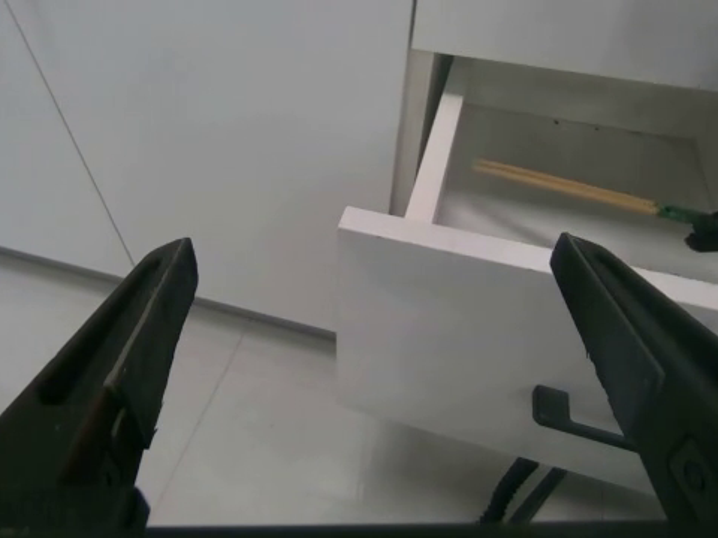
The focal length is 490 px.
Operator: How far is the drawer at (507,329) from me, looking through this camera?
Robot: About 27.0 centimetres.
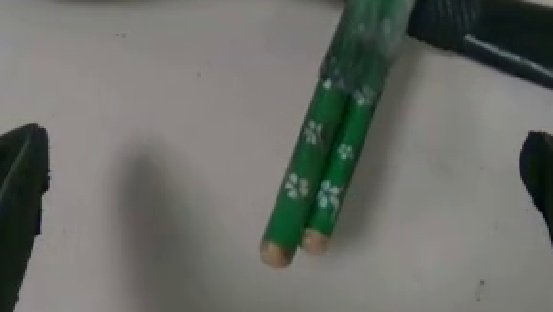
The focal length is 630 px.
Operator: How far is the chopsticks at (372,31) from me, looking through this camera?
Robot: About 13.8 centimetres.
